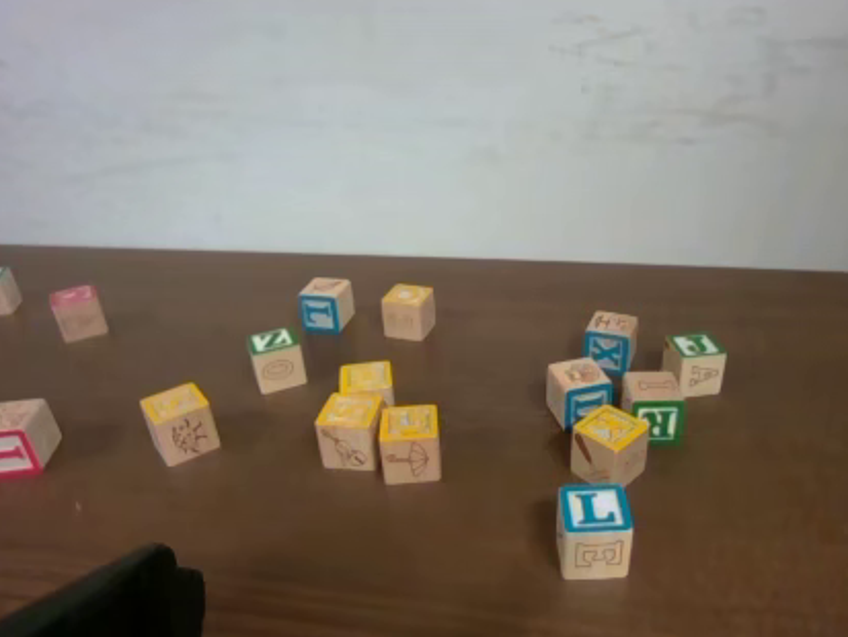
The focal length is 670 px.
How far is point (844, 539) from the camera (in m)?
0.33
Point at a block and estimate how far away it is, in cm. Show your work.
Position in the image: (15, 436)
Endpoints: (9, 404), (17, 475)
Apparent size = sqrt((17 - 9)^2 + (475 - 404)^2) = 71 px
True size: about 4.0 cm
Depth = focal length * true size / apparent size = 670 * 4.0 / 71 = 37.7 cm
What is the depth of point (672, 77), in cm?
54.0
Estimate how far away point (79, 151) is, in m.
0.62
